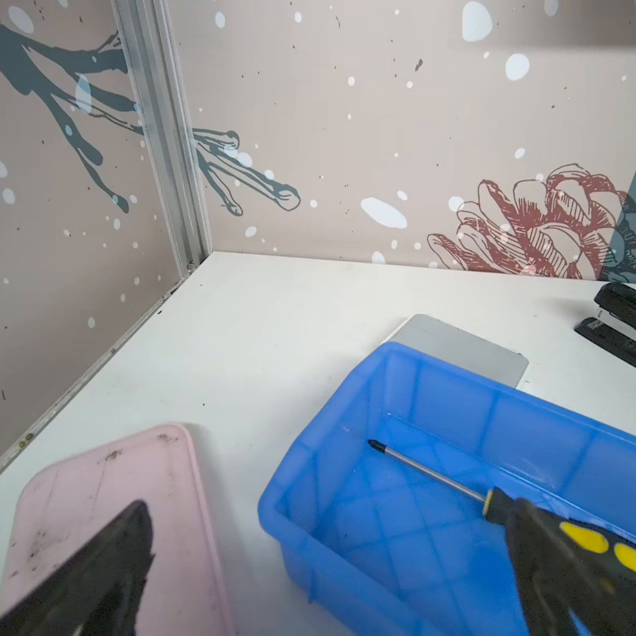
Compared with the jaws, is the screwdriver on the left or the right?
Right
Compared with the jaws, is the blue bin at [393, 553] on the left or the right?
Right
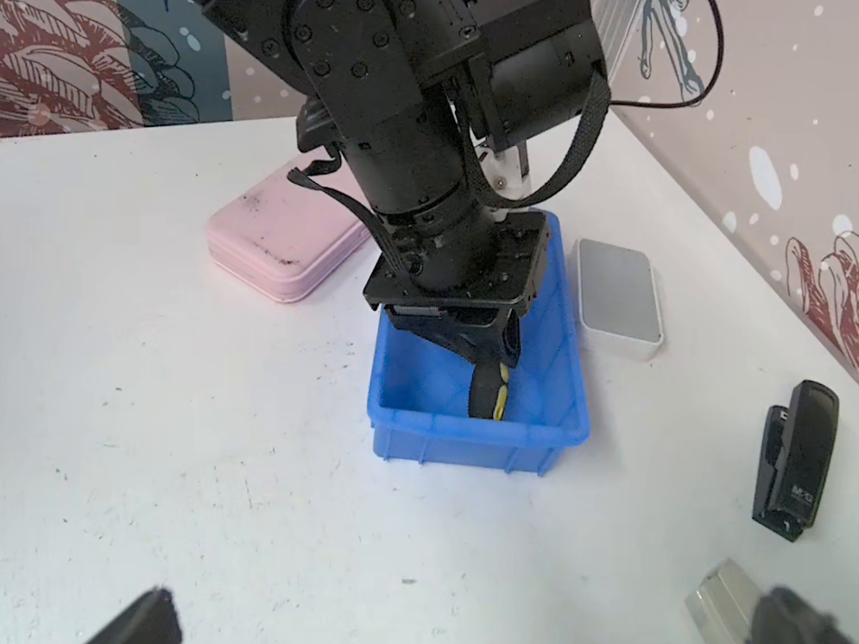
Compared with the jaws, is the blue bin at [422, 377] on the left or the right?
Left
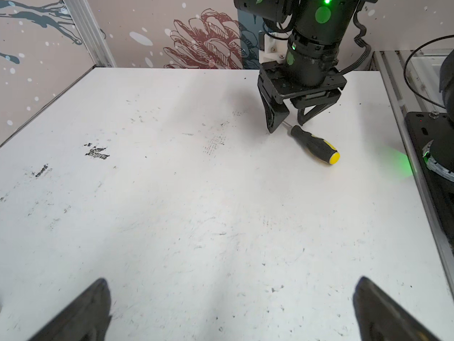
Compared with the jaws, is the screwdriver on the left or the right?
Right
